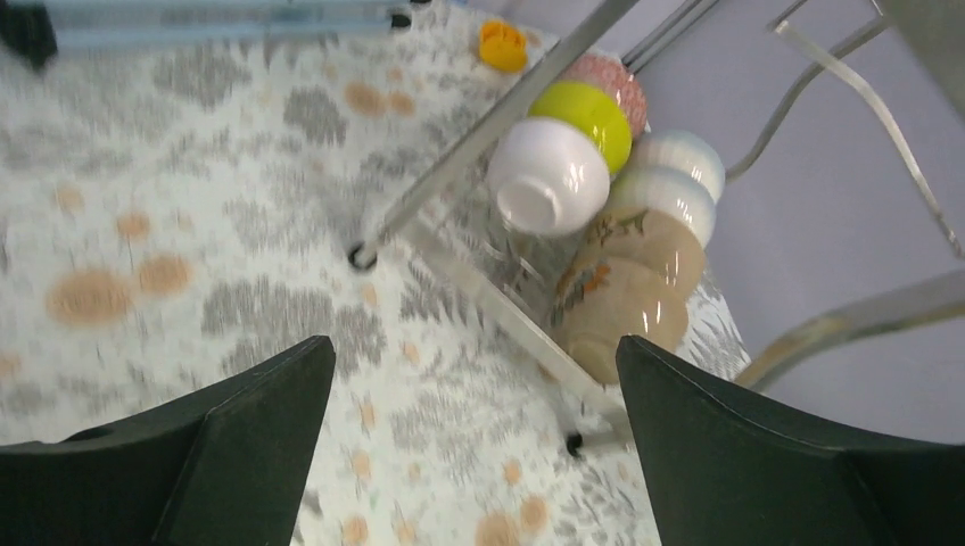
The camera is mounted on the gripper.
<question>from the fingertips, is the white bowl located at (547,175) under 100 millimetres away
(Y/N)</question>
<answer>N</answer>
<question>How far is the yellow bowl located at (574,102) from my fingertips? Give it in mm. Roughly is fine. Say it as you would aloud.</question>
<answer>three hundred fifty-three millimetres</answer>
